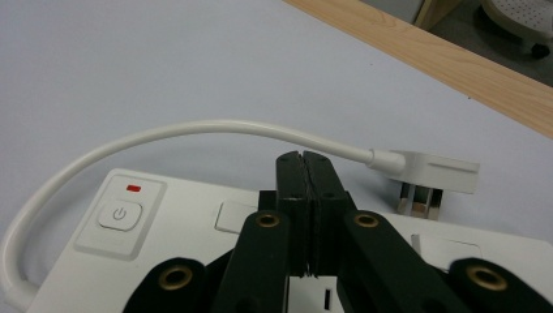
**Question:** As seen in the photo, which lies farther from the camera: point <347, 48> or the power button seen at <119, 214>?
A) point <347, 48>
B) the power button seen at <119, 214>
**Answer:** A

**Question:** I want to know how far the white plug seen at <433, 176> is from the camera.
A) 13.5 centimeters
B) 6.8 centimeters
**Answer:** A

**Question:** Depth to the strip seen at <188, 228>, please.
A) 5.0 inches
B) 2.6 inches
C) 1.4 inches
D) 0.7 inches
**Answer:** A

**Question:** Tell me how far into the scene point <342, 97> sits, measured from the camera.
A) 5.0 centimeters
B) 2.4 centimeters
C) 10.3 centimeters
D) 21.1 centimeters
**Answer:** D

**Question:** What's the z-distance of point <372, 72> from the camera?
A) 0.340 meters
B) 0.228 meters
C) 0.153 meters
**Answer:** B

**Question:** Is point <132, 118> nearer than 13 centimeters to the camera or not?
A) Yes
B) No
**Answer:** B

